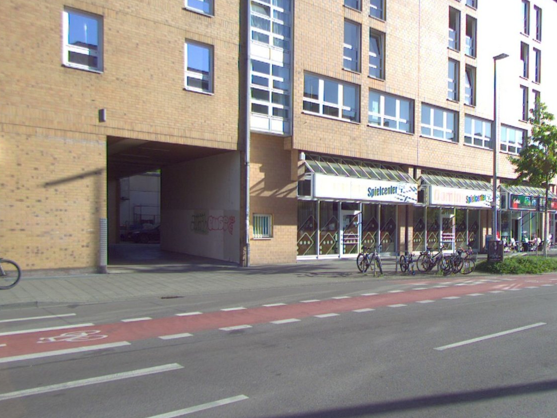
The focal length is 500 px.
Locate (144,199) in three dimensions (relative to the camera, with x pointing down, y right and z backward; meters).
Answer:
(-0.65, -10.49, -40.65)

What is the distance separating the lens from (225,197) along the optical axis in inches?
811

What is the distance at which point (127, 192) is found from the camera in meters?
38.9

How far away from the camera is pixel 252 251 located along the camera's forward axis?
20.4 m

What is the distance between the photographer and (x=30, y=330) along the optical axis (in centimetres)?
809

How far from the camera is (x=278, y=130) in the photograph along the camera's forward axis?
20607mm

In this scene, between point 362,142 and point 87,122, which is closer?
point 87,122

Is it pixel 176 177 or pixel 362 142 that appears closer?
pixel 362 142

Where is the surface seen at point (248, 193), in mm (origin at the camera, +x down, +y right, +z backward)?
(-581, -1116, -19415)

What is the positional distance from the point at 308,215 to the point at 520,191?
15.9 metres

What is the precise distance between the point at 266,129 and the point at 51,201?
8339mm

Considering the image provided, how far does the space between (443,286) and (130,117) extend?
11320 mm

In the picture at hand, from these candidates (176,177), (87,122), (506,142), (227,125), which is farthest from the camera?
(506,142)

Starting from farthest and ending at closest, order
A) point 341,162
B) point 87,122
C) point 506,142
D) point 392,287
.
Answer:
1. point 506,142
2. point 341,162
3. point 87,122
4. point 392,287

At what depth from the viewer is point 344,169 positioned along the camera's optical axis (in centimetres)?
2213

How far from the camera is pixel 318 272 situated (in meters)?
17.7

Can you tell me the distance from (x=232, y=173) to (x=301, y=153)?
10.3ft

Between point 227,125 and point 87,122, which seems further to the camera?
point 227,125

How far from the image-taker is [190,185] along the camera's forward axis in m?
23.4

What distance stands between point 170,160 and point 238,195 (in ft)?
20.5

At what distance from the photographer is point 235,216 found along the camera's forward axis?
19.9 meters

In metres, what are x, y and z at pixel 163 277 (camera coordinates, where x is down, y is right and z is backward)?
(2.00, -3.45, -15.40)

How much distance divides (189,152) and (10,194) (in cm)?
779
